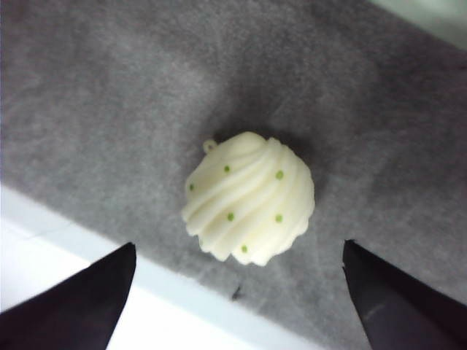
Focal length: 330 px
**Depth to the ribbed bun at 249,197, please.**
About 12.9 centimeters.

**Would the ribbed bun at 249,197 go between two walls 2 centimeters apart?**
No.

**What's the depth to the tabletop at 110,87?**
Roughly 14.9 centimeters from the viewpoint.

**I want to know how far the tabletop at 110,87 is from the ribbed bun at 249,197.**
It comes to 8.2 centimeters.

